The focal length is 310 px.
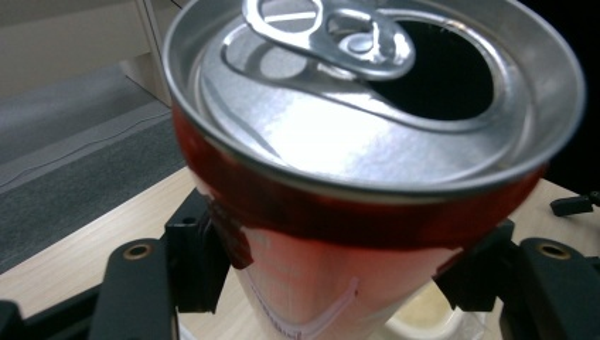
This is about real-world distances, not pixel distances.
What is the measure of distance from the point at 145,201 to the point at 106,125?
143.7 cm

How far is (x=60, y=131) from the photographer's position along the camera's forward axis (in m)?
1.540

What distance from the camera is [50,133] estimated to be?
152.6 centimetres

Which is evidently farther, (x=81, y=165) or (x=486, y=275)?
(x=81, y=165)

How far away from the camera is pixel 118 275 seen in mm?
60

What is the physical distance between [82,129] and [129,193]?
581mm

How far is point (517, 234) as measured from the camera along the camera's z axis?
40.2cm

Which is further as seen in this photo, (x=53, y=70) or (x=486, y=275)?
(x=53, y=70)

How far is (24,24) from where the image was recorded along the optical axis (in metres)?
1.152

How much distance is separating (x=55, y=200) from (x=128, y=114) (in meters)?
0.606

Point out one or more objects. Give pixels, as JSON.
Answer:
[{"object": "can", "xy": [368, 184]}]

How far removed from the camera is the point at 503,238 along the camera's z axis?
0.073 m

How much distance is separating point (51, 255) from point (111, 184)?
106.9cm

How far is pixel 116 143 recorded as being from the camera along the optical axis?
1482mm

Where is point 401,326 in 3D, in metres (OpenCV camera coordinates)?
(0.057, 0.088, 0.173)

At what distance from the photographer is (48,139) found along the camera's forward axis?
149.1 cm

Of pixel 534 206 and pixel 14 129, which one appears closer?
pixel 534 206

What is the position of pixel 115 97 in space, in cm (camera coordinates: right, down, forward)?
(-107.4, -42.5, 177.2)
